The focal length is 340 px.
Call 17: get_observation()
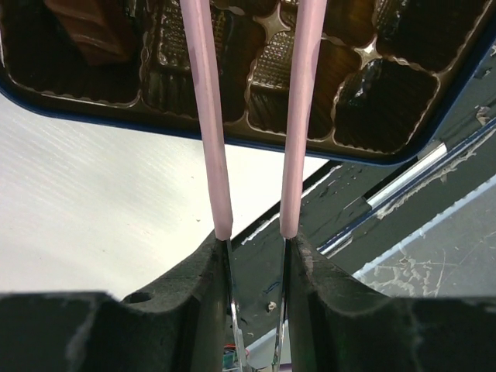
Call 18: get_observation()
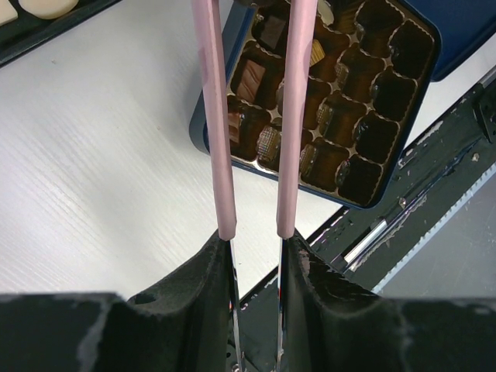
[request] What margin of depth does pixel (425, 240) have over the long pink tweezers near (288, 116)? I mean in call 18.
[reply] Estimated 33.5 cm.
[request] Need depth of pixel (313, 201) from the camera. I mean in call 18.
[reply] Roughly 35.9 cm.
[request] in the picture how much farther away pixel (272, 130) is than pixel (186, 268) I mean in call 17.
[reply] Looks like 5.5 cm.
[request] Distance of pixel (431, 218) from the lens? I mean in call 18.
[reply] About 42.5 cm.
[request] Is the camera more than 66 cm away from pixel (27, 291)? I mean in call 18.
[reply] no
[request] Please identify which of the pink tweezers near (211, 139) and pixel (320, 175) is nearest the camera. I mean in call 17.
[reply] Should be the pink tweezers near (211, 139).
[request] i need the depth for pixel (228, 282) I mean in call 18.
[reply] About 11.5 cm from the camera.
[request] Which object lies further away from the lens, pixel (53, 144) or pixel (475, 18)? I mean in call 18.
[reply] Pixel (475, 18), it's more distant.
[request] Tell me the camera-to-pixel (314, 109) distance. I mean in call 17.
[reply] Approximately 16.5 cm.
